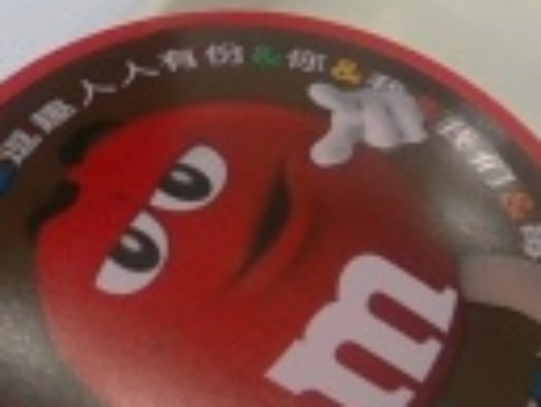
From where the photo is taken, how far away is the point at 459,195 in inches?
3.43

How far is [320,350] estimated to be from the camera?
0.077 meters

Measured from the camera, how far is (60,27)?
0.200 metres

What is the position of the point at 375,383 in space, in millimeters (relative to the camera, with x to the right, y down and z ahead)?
(8, 15, 76)

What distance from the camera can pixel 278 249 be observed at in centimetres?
8.2

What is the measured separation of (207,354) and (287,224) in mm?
15

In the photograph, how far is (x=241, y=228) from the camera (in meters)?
0.082

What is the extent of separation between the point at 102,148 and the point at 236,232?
1.5 centimetres

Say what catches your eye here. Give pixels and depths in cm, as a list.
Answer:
- candy tub (257, 367): 7.6 cm

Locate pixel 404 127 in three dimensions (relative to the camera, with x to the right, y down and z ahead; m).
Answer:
(0.012, -0.007, 0.090)

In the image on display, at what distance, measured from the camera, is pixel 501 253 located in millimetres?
85

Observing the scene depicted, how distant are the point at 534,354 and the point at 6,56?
0.483 ft

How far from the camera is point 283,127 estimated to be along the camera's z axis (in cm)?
8.8

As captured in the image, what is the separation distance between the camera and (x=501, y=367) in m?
0.079
